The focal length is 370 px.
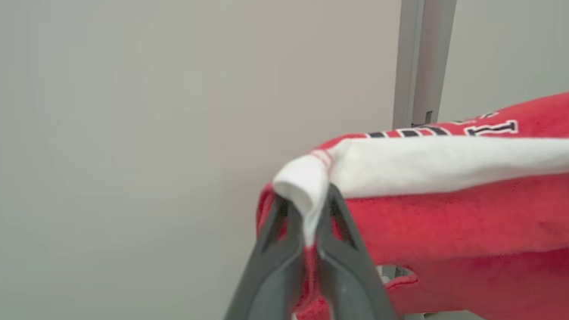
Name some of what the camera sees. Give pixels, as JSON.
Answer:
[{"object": "garment", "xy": [551, 226]}]

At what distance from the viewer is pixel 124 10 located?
0.824ft

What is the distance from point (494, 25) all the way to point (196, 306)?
1.477 ft

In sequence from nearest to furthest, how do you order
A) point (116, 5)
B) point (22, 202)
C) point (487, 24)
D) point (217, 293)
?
point (116, 5), point (22, 202), point (487, 24), point (217, 293)

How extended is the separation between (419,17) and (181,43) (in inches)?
8.53

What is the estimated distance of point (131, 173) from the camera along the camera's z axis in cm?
32.0

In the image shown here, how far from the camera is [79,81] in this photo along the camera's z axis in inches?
10.50

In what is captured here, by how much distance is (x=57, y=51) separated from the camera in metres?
0.251

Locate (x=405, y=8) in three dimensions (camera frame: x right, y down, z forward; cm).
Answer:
(11.0, -13.7, 32.3)

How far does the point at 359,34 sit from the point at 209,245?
25.4cm

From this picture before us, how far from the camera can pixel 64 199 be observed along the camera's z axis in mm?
312

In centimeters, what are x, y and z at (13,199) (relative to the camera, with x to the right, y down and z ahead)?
(-20.5, 3.0, 29.8)

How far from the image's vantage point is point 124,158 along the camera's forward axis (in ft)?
1.019

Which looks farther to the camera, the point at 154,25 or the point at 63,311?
the point at 63,311

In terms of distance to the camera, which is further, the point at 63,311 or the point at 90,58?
the point at 63,311

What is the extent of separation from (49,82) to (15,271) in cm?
17.7

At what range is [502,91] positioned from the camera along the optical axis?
1.404 feet

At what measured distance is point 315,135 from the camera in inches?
14.32
